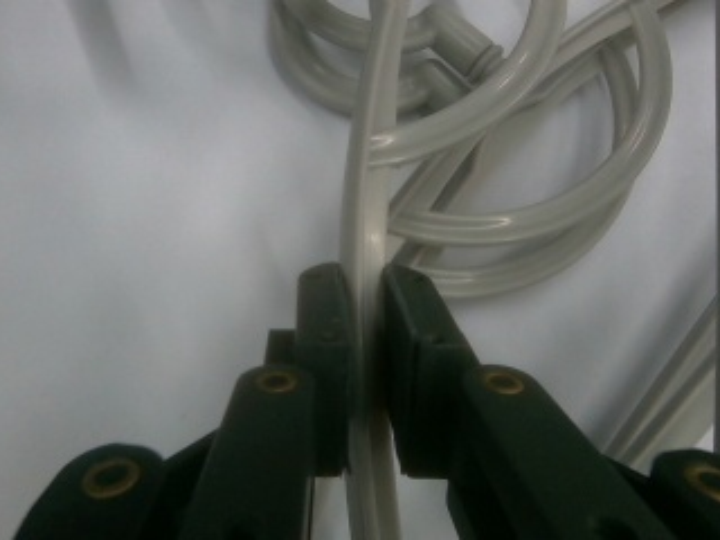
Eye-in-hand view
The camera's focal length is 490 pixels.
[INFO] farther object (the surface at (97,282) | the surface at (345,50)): surface at (345,50)
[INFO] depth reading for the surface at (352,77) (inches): 6
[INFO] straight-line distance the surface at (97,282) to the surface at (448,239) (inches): 4
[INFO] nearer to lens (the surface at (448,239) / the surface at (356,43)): surface at (448,239)
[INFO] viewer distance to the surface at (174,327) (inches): 5
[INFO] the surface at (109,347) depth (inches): 5
